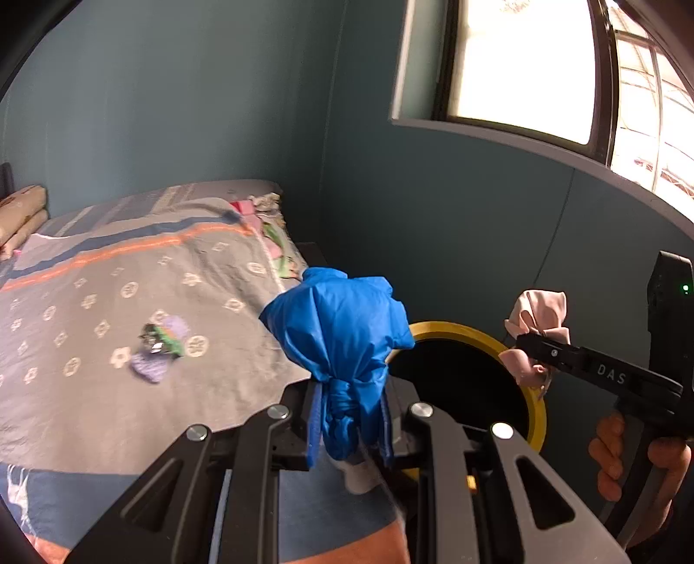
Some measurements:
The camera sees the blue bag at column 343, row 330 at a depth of 3.8 inches.
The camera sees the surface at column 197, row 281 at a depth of 20.4 inches.
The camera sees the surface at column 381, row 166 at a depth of 35.3 inches.
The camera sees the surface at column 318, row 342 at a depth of 3.8 inches.
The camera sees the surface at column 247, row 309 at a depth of 19.0 inches.
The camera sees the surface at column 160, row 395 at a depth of 12.2 inches.
